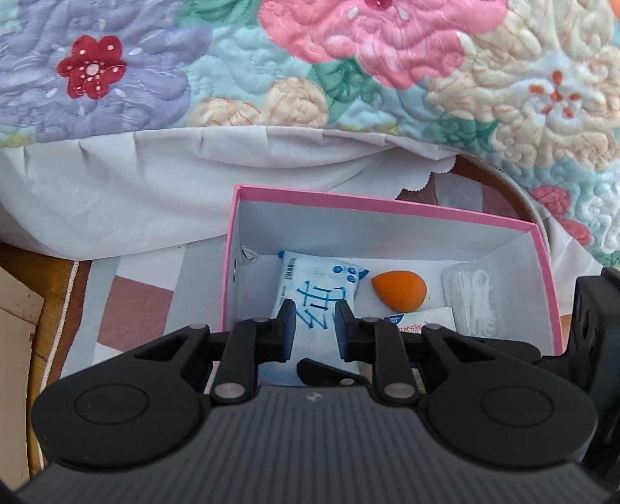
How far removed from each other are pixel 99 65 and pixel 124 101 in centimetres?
3.4

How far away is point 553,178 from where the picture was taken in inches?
7.15

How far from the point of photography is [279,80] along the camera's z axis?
0.188 metres

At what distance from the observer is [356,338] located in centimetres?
10.4

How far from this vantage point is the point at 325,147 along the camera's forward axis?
0.241 meters

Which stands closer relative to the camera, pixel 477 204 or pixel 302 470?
pixel 302 470

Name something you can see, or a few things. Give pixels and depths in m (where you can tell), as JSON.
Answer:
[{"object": "pink-rimmed white box", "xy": [388, 206], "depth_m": 0.197}, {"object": "small tissue packet", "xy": [425, 319]}, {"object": "orange teardrop makeup sponge", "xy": [399, 289], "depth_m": 0.258}, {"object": "quilted floral blanket", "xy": [310, 62], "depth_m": 0.179}, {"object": "blue-and-white wet wipes pack", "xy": [310, 287], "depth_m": 0.235}, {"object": "patterned mat", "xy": [136, 310], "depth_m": 0.226}]

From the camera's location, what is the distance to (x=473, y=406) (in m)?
0.050

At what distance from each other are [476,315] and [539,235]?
0.110 meters

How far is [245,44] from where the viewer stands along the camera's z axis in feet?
0.530

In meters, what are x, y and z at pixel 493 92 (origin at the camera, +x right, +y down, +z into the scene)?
(0.120, -0.098, 0.145)

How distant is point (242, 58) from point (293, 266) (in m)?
0.171

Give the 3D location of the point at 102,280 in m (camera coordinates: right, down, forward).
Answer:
(-0.204, 0.039, 0.228)

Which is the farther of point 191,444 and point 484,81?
point 484,81

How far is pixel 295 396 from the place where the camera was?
0.059 meters

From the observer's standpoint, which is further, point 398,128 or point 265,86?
point 398,128

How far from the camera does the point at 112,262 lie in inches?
9.38

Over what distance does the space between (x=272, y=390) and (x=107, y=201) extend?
8.73 inches
